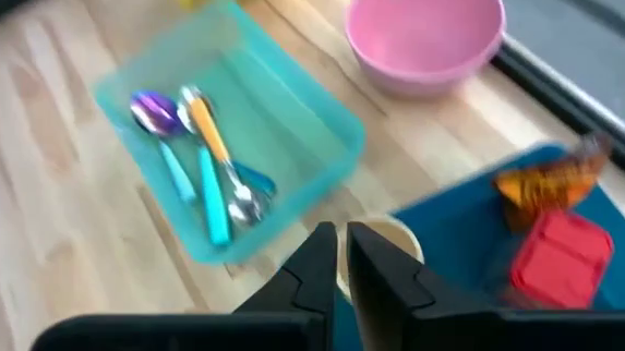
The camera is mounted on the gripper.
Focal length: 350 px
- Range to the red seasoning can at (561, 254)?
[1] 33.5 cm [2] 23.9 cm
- 2
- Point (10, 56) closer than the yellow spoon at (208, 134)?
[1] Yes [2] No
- 2
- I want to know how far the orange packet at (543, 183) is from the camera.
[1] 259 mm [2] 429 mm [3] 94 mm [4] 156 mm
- 1
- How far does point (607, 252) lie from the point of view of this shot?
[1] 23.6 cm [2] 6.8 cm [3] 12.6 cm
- 1
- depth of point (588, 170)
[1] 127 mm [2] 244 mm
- 2
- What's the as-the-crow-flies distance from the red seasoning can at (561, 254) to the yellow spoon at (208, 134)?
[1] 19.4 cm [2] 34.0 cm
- 2
